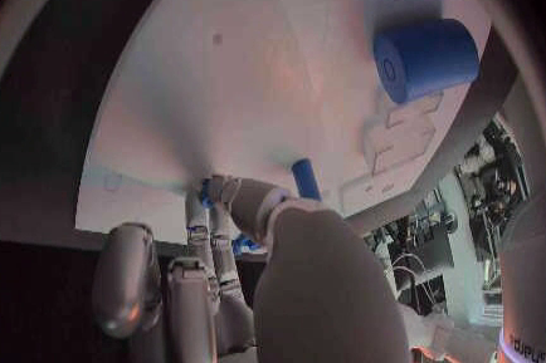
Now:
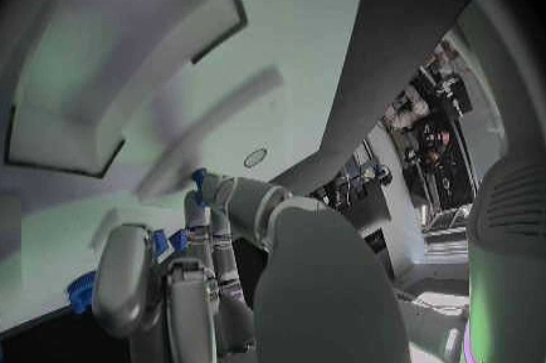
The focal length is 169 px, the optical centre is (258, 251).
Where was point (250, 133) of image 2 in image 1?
[394, 176]
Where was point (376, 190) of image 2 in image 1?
[442, 235]
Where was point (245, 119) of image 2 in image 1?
[397, 171]
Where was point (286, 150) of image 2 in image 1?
[397, 187]
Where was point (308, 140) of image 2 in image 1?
[408, 183]
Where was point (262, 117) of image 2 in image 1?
[401, 170]
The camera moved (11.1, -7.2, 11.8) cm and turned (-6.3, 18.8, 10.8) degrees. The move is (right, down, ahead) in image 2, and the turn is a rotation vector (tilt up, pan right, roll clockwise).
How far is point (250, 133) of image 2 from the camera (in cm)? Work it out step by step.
In image 1: (394, 176)
Lens distortion: too large to triangulate
Depth ~ 10.8 cm
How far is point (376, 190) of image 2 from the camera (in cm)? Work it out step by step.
In image 1: (442, 235)
Lens distortion: too large to triangulate
Depth ~ 125.8 cm
